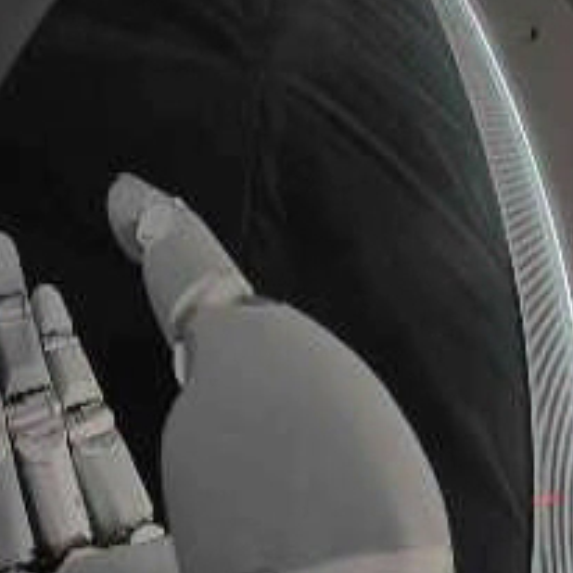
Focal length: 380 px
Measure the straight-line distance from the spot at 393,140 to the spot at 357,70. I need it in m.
0.24 m.
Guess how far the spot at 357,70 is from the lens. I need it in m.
1.30 m.
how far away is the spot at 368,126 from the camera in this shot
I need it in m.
1.20 m.
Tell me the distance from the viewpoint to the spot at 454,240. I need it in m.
1.32 m.
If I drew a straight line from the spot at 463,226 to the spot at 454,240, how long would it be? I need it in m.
0.13 m.
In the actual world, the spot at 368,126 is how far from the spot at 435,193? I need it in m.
0.33 m.
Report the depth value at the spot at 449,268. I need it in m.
1.22 m.
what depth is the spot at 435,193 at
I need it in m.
1.34 m.
